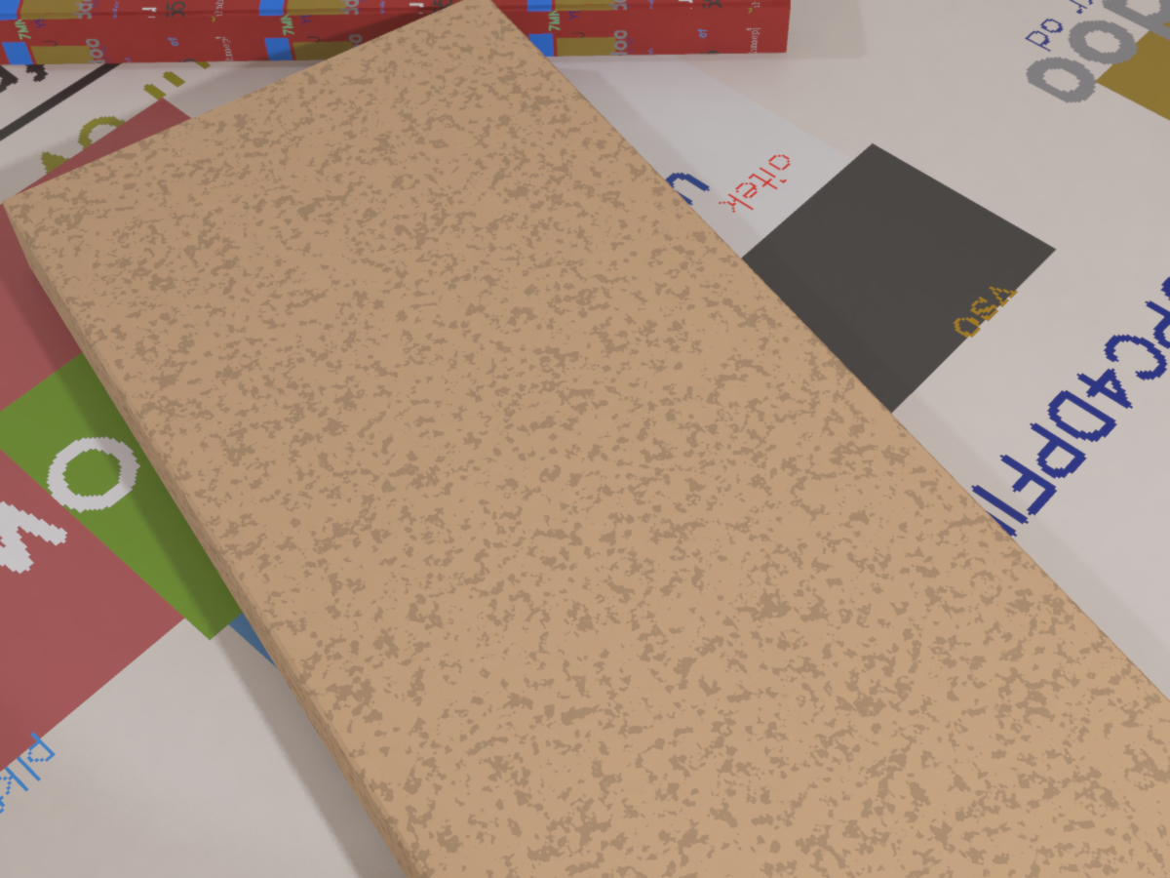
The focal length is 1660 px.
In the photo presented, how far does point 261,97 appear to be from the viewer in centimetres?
36.7

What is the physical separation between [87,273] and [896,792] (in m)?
0.190

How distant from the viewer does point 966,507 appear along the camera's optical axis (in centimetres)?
29.9

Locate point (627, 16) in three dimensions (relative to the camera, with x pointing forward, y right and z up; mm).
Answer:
(395, 10, 101)

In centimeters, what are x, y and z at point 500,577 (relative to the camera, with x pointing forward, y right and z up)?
(29.3, -1.5, -2.4)

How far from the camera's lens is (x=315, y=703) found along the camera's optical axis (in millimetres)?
280

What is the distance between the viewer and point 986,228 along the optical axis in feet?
1.210

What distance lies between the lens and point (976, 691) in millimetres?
277

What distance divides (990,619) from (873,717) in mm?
28

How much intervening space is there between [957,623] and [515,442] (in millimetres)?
87

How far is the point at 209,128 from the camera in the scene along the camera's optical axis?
362 mm

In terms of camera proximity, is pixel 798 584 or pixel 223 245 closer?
pixel 798 584

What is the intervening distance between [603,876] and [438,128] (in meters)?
0.172

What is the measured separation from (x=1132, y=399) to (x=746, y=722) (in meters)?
0.121

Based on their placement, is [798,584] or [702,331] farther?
[702,331]

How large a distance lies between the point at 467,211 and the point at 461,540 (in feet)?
0.266

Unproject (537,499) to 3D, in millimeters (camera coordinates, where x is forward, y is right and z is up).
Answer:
(302, -9, -11)

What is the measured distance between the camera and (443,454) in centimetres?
30.9

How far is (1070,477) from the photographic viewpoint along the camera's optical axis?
12.95 inches

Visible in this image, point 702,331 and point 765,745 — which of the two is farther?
point 702,331

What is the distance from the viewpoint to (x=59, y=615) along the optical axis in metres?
0.316

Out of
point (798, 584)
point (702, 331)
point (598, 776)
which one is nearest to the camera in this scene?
point (598, 776)

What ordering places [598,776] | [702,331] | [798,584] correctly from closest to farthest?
[598,776] → [798,584] → [702,331]
